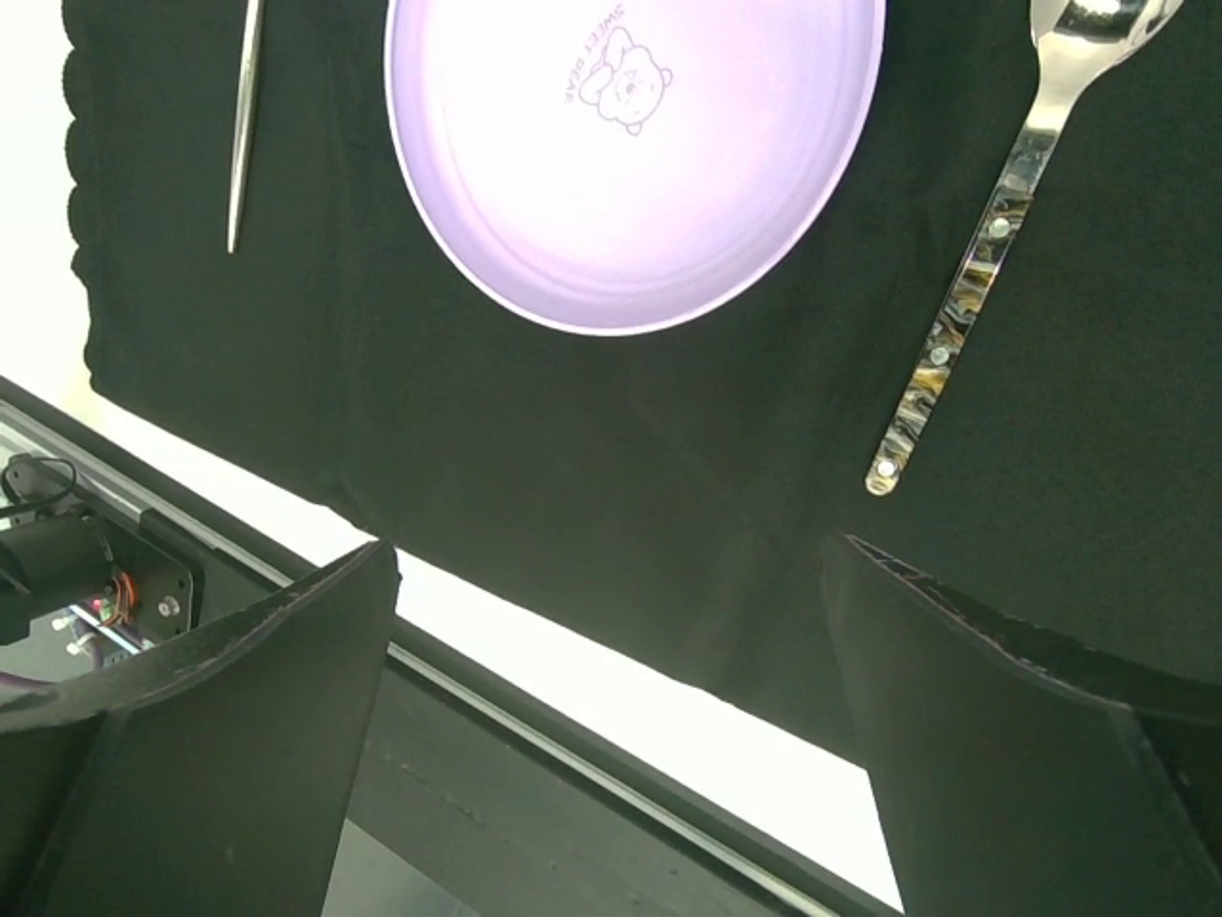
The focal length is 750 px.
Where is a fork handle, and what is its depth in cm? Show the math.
Position in the image: (1012, 199)
Edges: (877, 495), (1048, 118)
Span in pixels = √((1048 − 877)² + (495 − 118)²) = 414 px
Physical span ≈ 14.0 cm
Distance from the camera = focal length × physical span ÷ span in pixels = 750 × 14.0 ÷ 414 = 25.4 cm
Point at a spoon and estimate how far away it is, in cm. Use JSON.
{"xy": [1083, 37], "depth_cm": 22.7}
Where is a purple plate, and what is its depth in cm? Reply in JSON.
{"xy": [613, 161], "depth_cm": 30.1}
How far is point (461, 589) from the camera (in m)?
0.40
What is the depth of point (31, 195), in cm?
47.8
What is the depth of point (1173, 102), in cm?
22.6
